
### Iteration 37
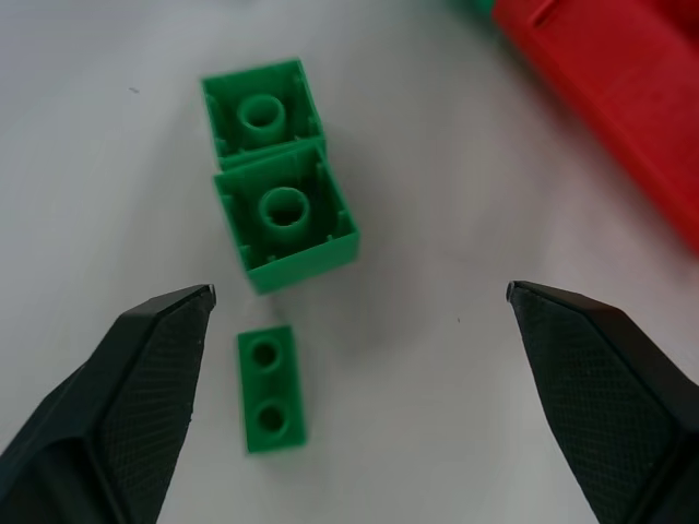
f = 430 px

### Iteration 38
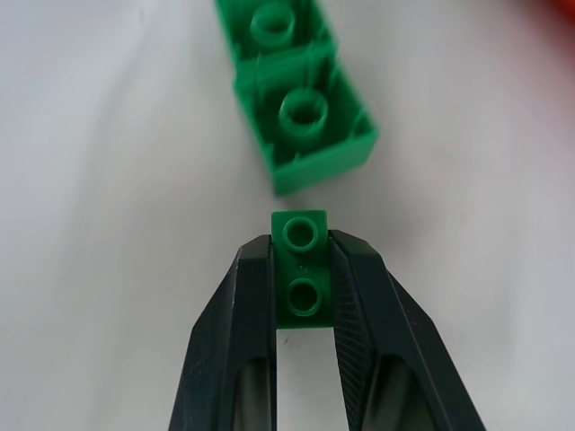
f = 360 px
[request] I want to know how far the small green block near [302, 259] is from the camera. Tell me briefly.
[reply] Estimated at 9.5cm.
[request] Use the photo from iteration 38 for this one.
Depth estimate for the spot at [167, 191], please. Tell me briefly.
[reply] It's roughly 12.4cm from the lens.
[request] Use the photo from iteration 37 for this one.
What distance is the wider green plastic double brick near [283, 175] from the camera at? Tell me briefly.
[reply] The wider green plastic double brick near [283, 175] sits about 13.3cm away.
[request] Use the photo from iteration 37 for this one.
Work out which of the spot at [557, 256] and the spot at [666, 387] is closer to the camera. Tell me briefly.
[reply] Pretty sure it's the spot at [666, 387].
